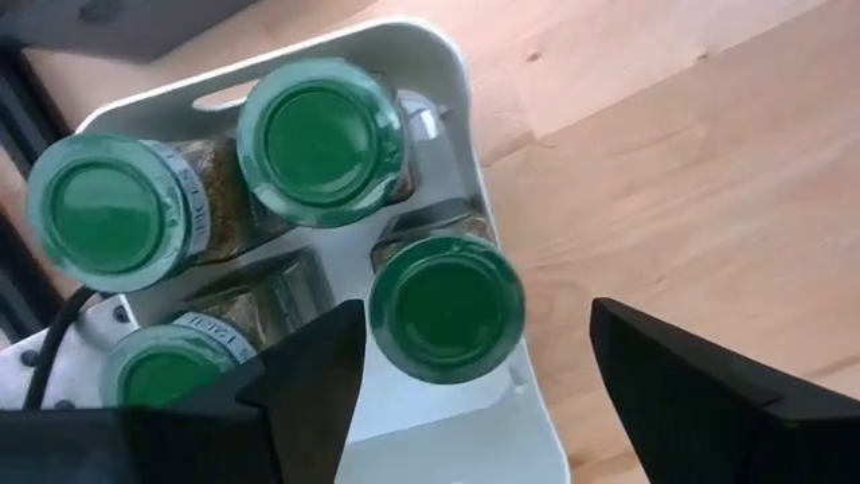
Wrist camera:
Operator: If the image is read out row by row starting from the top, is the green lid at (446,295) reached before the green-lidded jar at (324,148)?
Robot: no
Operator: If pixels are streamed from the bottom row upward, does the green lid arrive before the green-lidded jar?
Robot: yes
